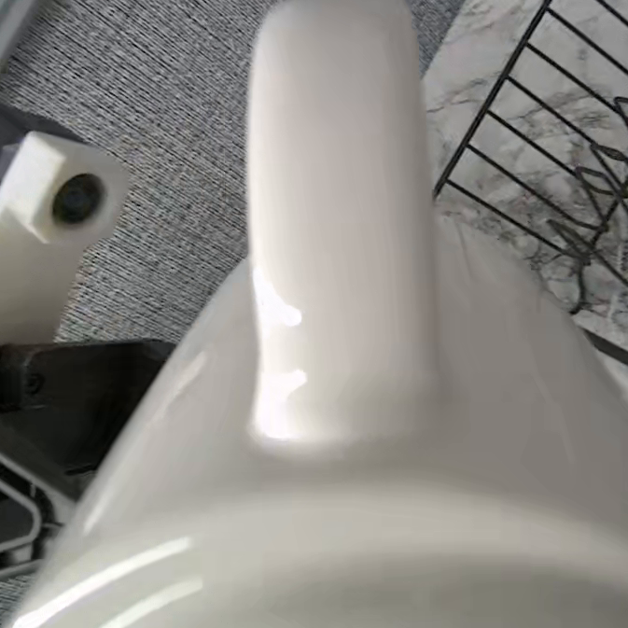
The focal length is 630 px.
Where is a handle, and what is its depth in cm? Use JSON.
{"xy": [340, 167], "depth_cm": 5.9}
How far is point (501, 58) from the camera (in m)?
0.656
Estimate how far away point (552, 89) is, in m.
0.574
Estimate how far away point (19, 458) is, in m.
0.180
